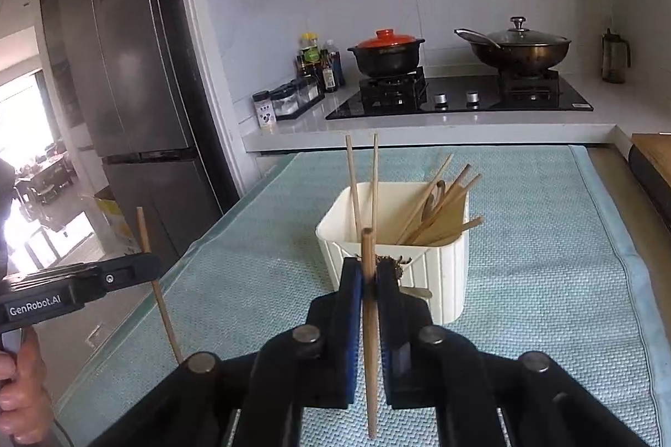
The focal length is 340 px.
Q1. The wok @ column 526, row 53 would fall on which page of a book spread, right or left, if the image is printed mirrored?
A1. Left.

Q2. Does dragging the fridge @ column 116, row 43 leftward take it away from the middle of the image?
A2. Yes.

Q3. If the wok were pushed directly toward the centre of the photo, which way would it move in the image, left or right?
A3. Left.

